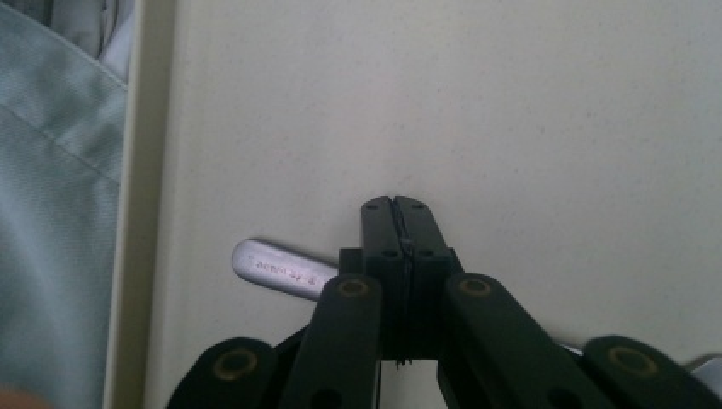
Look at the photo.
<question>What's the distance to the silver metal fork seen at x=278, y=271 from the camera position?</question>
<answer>4.6 in</answer>
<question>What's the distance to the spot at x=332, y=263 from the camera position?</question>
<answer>4.4 in</answer>
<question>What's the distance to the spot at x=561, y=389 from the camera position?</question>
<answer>1.8 in</answer>
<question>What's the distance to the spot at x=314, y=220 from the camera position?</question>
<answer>4.6 in</answer>
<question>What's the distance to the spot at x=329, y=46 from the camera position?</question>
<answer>4.6 in</answer>
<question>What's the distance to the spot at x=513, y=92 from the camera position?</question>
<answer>4.3 in</answer>
